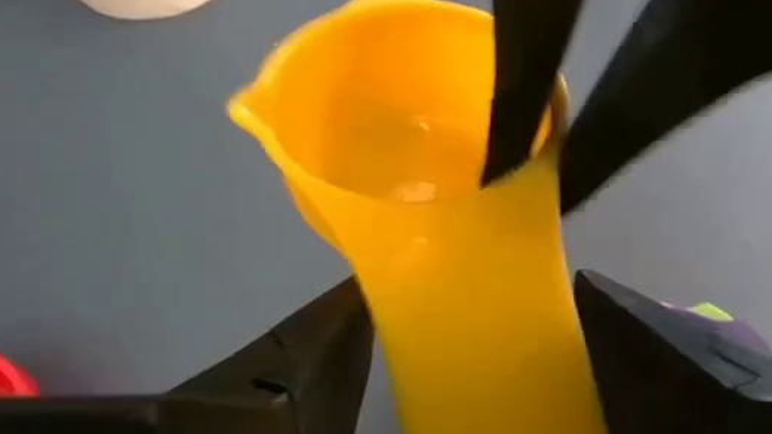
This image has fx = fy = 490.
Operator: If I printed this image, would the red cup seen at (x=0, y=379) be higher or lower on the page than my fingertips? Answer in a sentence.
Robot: In the image, the red cup seen at (x=0, y=379) appears lower than the fingertips.
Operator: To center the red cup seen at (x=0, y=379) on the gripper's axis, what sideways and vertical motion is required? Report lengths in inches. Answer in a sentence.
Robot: In the tool frame, pointing the fingers straight at the red cup seen at (x=0, y=379) calls for a shift of 7.1 inches left and 2.6 inches down.
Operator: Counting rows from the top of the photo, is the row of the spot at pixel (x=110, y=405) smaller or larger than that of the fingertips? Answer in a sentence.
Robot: The row number is larger for the spot at pixel (x=110, y=405).
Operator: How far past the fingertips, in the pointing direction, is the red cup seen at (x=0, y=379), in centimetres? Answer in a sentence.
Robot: The along-axis distance from the fingertips to the red cup seen at (x=0, y=379) works out to 5.3 centimetres.
